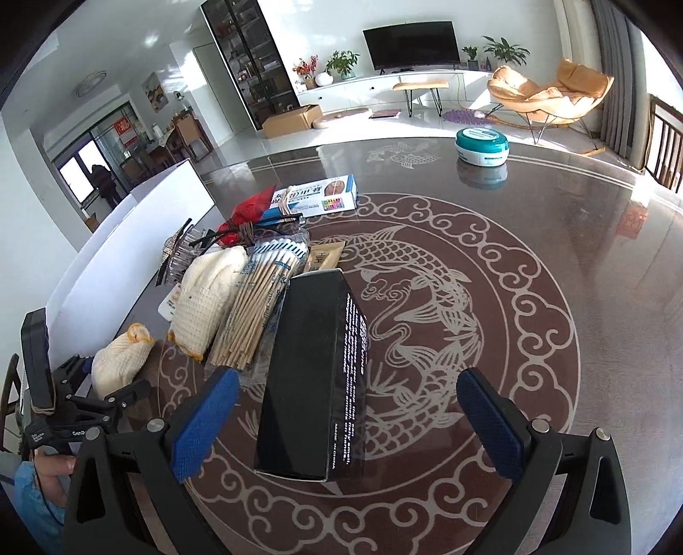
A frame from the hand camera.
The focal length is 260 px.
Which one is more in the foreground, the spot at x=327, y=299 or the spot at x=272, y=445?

The spot at x=272, y=445.

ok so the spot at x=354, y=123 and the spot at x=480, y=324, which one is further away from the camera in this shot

The spot at x=354, y=123.

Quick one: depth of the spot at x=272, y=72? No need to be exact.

2.20 m.

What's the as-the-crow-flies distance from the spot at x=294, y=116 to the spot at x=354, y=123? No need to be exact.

0.68 m.

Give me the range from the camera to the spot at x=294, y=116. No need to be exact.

2.26 m.

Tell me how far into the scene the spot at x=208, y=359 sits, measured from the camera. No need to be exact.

0.18 m.

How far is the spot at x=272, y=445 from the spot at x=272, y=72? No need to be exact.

3.50 m.

